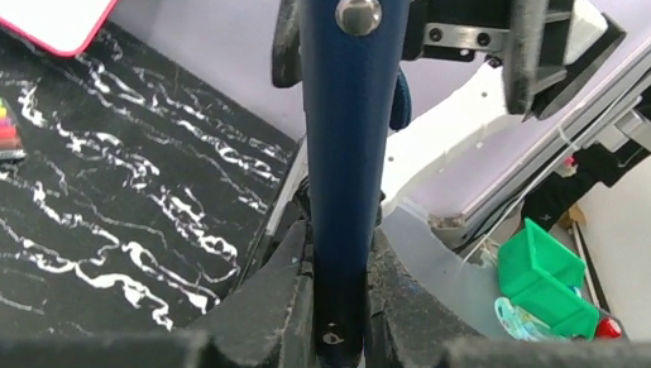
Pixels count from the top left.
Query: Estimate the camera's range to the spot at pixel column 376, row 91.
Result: 90 mm.
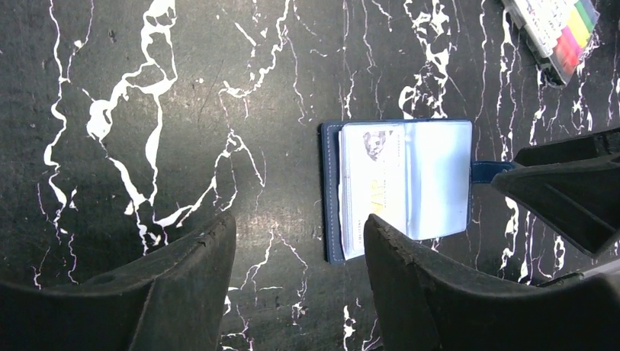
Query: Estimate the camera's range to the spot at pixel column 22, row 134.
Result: 154 mm.
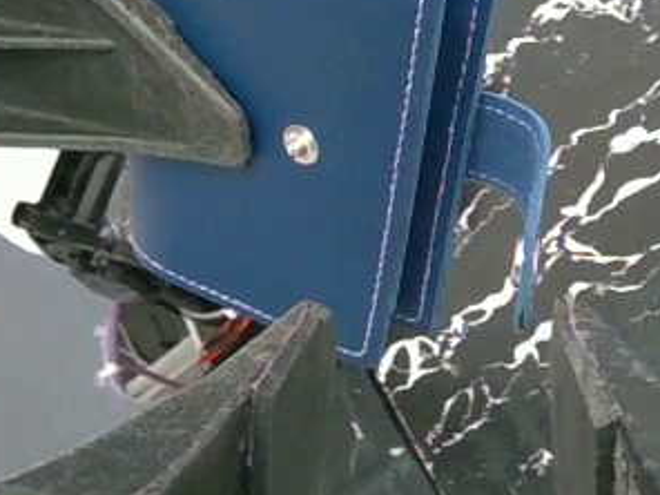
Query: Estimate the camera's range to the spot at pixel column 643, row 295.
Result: 462 mm.
